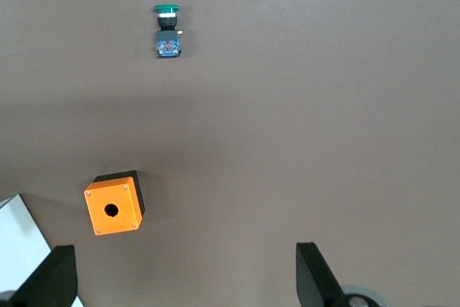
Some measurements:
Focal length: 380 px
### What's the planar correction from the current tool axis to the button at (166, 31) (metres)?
left 0.052 m, up 0.136 m

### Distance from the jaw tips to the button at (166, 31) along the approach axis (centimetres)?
42.2 cm

